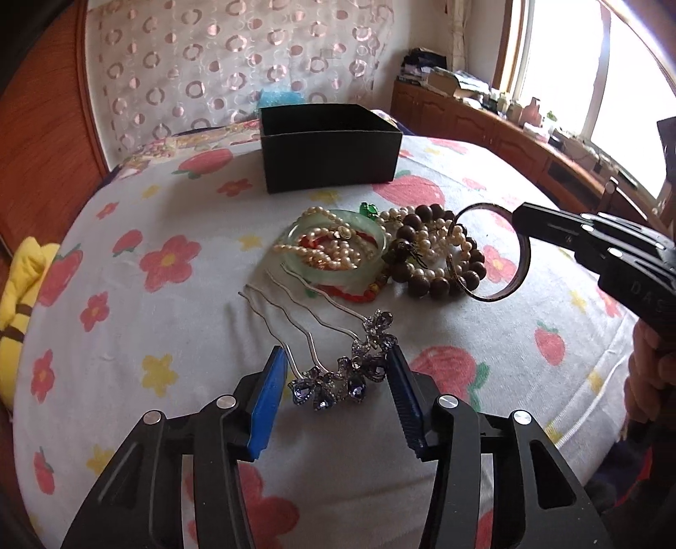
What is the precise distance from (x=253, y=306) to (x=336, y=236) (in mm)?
73

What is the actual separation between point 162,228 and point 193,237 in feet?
0.135

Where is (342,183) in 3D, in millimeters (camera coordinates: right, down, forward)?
(5, -98, 233)

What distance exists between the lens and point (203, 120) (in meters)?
1.487

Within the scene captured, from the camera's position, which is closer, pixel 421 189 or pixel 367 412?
pixel 367 412

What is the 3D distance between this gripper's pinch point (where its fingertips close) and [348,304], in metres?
0.033

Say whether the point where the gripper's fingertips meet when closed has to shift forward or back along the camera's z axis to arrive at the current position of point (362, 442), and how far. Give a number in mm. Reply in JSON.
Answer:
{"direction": "back", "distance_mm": 27}

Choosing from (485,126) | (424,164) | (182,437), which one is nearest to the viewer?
(182,437)

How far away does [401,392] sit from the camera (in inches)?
3.54

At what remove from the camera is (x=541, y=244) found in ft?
0.705

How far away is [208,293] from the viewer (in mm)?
149

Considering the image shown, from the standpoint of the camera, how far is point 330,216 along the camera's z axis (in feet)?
0.607

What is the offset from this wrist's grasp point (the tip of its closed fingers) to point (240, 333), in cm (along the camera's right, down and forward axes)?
(-5.3, -0.9, 0.4)

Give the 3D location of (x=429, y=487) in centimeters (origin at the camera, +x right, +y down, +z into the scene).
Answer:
(4.3, 9.4, 8.9)

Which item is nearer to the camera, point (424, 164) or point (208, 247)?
point (208, 247)

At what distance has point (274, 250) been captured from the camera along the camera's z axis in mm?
175

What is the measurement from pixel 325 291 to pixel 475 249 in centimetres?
11.4

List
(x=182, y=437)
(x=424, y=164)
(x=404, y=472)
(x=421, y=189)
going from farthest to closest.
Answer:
(x=424, y=164) → (x=421, y=189) → (x=404, y=472) → (x=182, y=437)

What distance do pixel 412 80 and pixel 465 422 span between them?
2350 mm

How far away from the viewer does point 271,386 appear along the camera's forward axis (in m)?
0.091

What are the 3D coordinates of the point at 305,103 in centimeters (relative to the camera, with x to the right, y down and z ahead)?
(-25.2, -144.9, 166.6)

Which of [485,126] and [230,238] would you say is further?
[485,126]

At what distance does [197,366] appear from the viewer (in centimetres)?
12.0

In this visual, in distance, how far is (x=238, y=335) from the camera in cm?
13.4

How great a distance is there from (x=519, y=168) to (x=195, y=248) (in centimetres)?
147.8

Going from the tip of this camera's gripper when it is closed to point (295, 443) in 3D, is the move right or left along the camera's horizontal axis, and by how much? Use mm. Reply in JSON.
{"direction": "left", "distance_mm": 19}

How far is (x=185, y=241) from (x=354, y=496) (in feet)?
0.663
